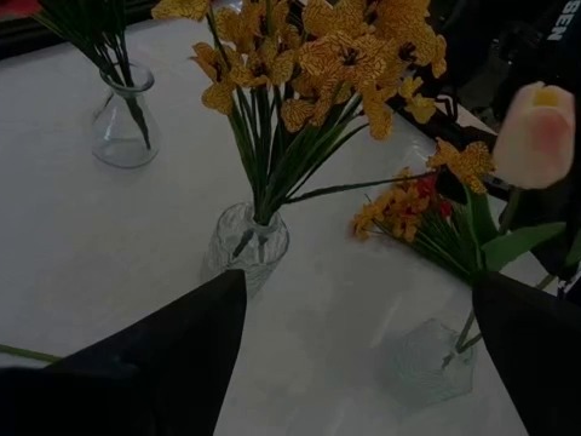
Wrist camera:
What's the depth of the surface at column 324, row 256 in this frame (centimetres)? 45.7 cm
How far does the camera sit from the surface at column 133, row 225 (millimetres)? 397 mm
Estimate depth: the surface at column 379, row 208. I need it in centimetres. 50.1 cm
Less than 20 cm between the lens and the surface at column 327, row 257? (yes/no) No
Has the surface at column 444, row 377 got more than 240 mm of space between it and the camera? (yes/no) Yes
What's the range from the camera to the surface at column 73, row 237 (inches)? 14.6 in
